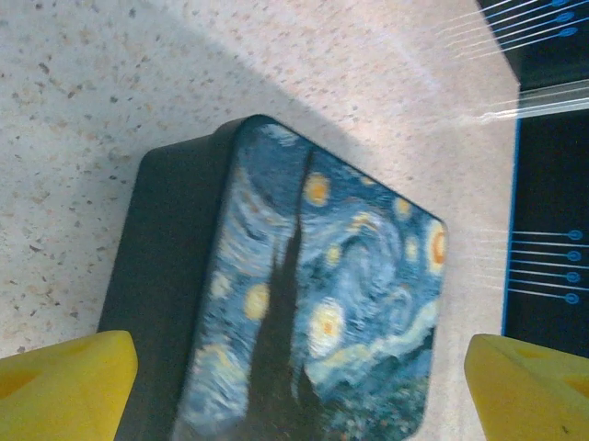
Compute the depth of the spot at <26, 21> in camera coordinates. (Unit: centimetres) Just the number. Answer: 13.0
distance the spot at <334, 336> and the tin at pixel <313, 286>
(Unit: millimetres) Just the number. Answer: 27
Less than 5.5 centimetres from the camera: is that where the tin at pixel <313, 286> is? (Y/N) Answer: N.
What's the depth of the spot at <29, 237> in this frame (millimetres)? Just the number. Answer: 132
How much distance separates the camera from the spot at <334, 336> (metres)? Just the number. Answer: 0.146
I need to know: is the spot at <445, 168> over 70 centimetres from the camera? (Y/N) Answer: N.
